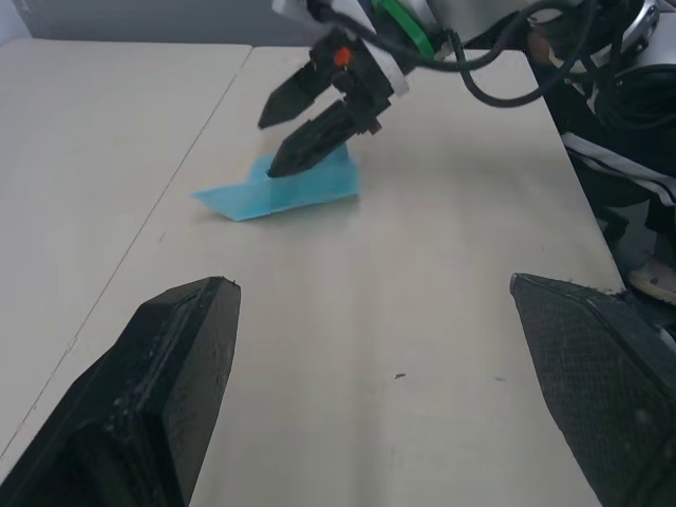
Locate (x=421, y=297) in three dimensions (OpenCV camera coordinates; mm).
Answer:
(58, 31, 288)

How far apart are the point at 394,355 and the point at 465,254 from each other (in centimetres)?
10.5

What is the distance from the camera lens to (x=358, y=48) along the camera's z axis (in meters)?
0.258

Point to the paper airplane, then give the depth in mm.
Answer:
(286, 190), 341 mm

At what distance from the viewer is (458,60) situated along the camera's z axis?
24.4cm

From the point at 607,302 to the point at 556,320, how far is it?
0.038ft

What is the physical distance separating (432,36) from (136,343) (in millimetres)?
265

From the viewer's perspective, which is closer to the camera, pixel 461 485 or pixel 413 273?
pixel 461 485

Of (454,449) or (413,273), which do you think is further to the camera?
(413,273)

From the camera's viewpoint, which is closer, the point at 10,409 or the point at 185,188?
the point at 10,409

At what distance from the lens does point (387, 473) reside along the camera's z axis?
0.214 m

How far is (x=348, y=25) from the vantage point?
240mm

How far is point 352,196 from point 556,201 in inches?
7.22

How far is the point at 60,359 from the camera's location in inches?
10.29

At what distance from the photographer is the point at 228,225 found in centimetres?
34.0

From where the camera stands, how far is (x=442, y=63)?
0.244 metres

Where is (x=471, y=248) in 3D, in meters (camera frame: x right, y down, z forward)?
(0.102, -0.003, 0.320)

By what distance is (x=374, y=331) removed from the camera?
0.271 metres
